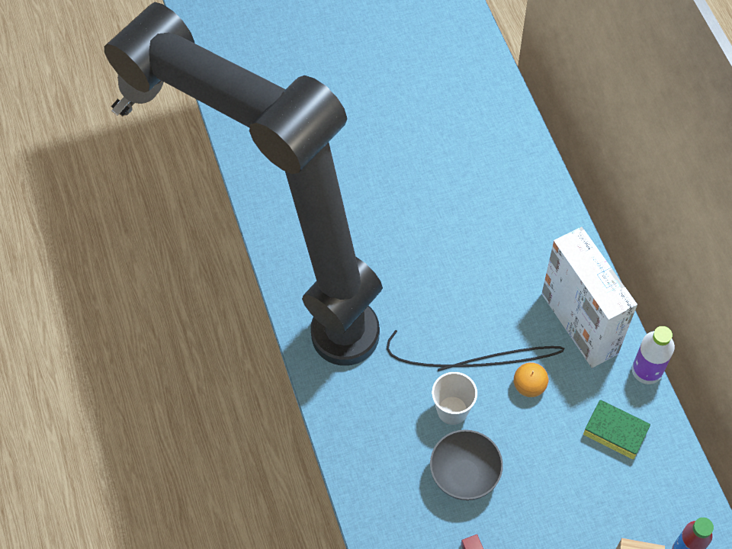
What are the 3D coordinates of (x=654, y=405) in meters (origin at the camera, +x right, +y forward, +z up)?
(0.507, 2.275, -0.230)

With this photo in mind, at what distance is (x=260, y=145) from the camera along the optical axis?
5.980 ft

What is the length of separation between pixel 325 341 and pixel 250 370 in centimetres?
96.5

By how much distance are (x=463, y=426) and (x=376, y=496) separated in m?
0.198

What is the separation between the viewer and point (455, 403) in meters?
2.278

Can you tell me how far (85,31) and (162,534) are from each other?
1.519 m

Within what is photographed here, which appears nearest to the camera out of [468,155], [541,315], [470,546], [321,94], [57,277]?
[321,94]

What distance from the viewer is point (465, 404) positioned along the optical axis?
2275mm

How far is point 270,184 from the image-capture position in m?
2.497

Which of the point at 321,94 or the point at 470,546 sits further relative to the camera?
the point at 470,546

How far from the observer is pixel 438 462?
7.258 feet

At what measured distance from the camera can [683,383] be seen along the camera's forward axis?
3074 millimetres

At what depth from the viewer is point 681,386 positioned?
3095 mm

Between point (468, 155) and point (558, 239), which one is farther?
point (468, 155)

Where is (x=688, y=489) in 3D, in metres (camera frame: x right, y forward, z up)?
(0.549, 2.203, -0.365)

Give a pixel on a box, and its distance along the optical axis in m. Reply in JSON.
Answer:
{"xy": [588, 296], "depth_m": 2.169}

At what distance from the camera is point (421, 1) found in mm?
2698

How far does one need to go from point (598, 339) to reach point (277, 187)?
2.270 feet
